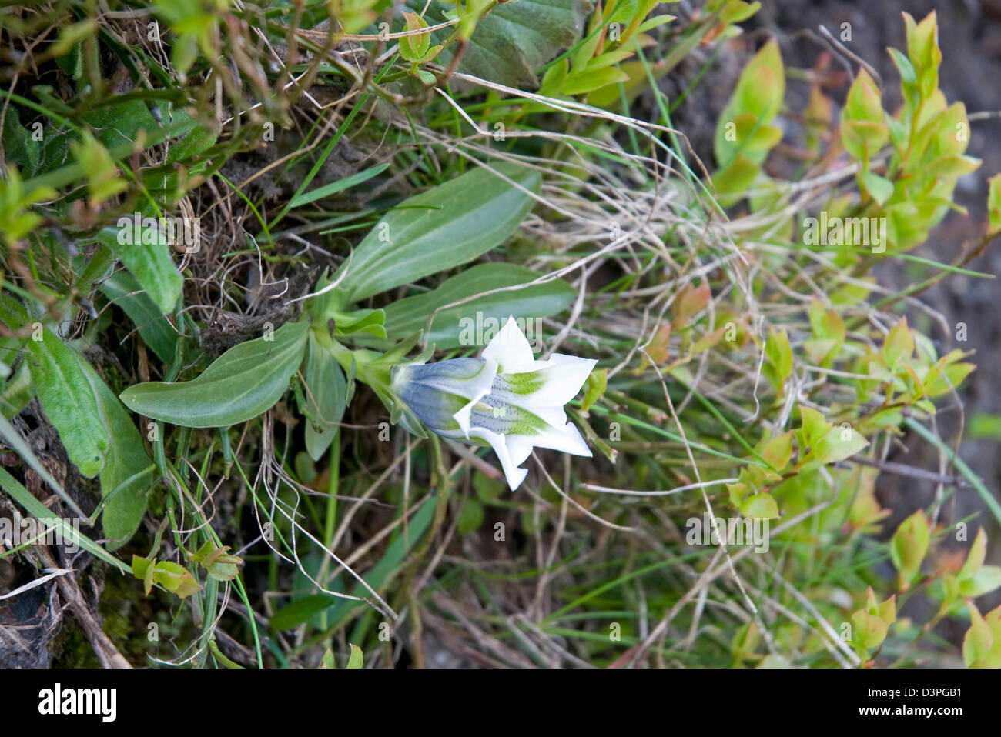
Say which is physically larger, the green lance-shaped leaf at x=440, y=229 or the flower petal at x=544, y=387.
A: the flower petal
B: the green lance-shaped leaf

B: the green lance-shaped leaf

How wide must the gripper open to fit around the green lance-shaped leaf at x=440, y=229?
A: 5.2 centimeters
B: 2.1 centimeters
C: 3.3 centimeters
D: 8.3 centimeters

B: 2.1 centimeters

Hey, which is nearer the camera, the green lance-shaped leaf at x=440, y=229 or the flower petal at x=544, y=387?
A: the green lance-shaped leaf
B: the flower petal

B: the flower petal

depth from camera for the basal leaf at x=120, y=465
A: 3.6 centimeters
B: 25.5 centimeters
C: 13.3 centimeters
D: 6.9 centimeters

B: 25.5 centimeters

